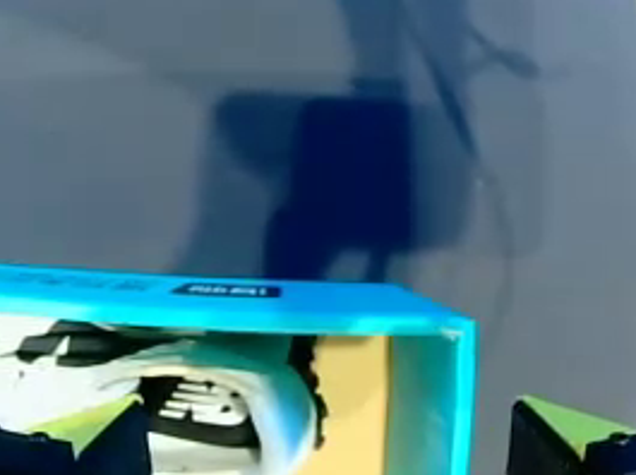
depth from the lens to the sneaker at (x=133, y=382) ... 25cm
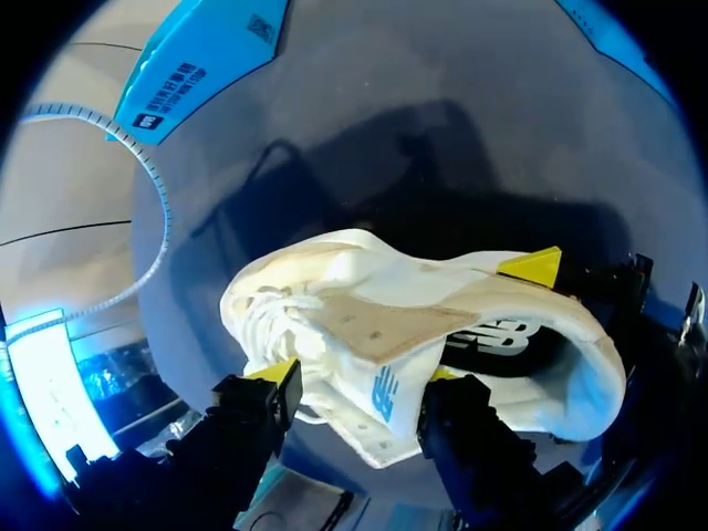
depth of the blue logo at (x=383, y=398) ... 8cm
